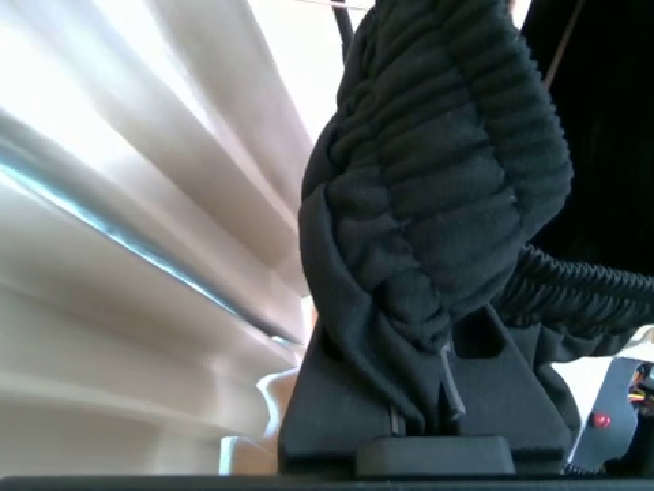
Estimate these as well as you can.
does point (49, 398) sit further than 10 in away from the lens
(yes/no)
yes
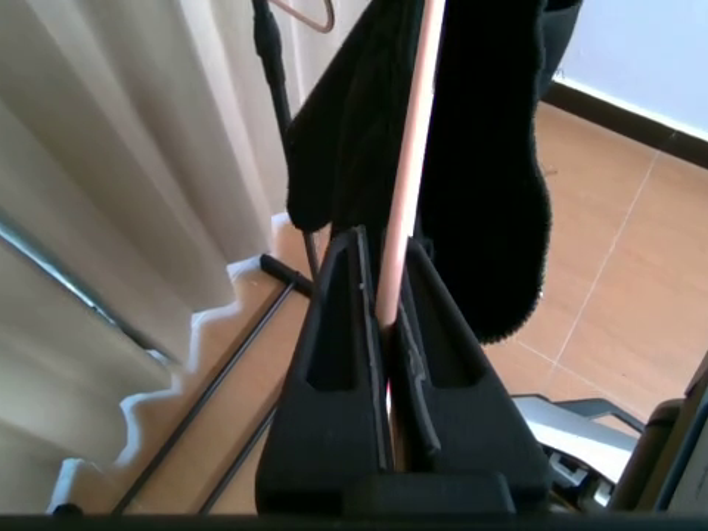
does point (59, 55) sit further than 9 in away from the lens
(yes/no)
yes
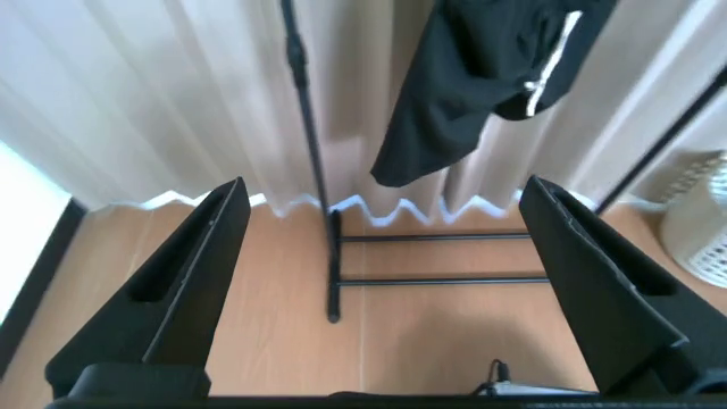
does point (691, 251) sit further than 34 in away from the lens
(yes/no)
yes
